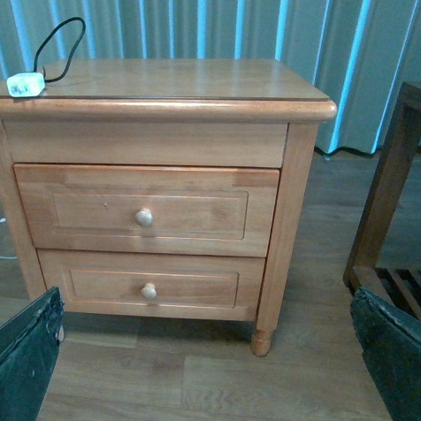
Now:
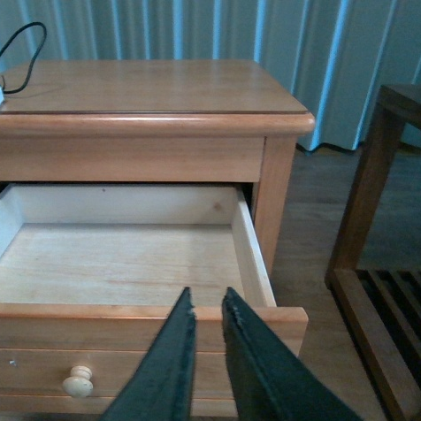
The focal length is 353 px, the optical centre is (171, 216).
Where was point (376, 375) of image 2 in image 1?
hidden
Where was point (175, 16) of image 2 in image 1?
[199, 21]
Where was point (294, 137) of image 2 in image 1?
[316, 124]
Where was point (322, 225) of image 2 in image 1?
[341, 226]
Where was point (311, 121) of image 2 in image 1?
[333, 108]
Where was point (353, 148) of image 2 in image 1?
[372, 151]
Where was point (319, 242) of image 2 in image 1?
[338, 242]
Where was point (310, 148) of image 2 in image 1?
[328, 150]
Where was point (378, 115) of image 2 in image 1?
[399, 112]
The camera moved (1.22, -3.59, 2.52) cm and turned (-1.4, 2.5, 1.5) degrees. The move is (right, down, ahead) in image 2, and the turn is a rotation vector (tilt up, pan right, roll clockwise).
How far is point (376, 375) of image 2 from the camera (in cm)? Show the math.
In image 1: hidden, so can't triangulate
Depth by eye: about 60.7 cm
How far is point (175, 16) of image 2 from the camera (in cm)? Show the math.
In image 1: (199, 21)
Lens distortion: small
With the camera's turn undone = (199, 21) rotated by (1.4, -2.5, -1.5) degrees = (179, 10)
Shift in y = 10 - 16 = -6 px, too small to triangulate
Depth by eye: about 129.1 cm
